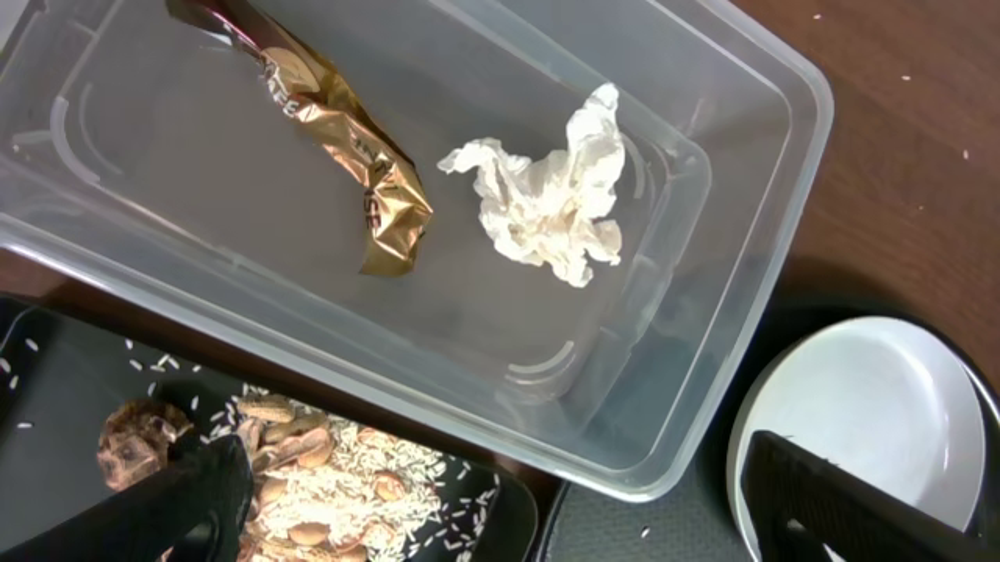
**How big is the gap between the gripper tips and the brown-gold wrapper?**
19.5 centimetres

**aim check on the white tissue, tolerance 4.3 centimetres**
Yes

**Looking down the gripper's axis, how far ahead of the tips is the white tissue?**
16.3 centimetres

